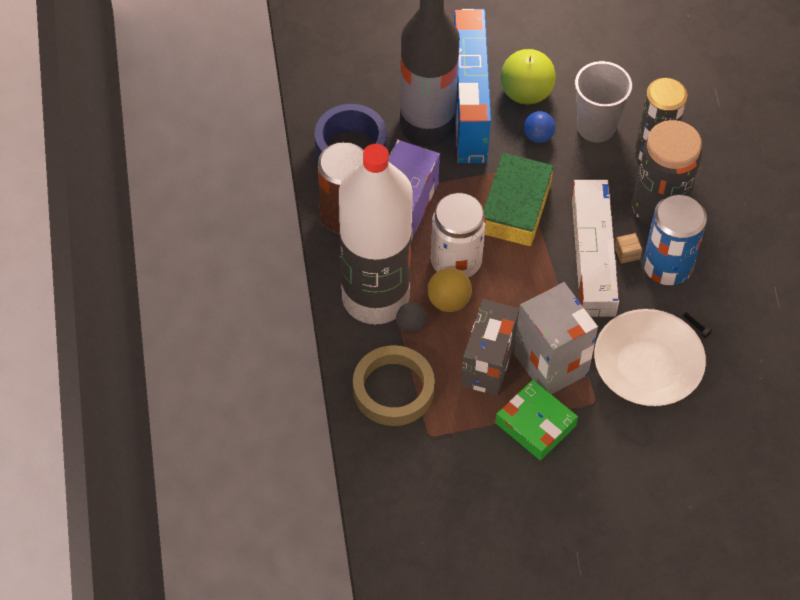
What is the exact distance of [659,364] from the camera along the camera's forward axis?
2.341 meters

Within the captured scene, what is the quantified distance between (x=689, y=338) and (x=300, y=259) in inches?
38.81

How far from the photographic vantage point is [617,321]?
2351 millimetres

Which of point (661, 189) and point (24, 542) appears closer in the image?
point (661, 189)

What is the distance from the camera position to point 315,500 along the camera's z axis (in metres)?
2.923

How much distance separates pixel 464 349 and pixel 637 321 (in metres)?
0.225

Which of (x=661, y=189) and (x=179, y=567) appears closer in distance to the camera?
(x=661, y=189)

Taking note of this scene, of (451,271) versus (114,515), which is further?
(451,271)

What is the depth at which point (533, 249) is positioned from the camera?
2431mm

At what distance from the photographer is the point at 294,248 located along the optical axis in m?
3.171

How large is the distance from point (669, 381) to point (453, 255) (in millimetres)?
317

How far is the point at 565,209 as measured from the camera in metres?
2.468

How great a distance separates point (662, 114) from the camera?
240.4cm

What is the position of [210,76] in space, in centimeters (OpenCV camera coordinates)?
(-34.7, -40.9, 336.4)

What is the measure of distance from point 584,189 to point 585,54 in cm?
26.3

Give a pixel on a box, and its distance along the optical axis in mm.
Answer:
(489,347), 2264 mm

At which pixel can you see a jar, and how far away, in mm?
(666,166), 2335 mm

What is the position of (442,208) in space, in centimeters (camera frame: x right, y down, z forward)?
(5.4, -11.6, 232.8)

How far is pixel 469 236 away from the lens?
232.1 centimetres
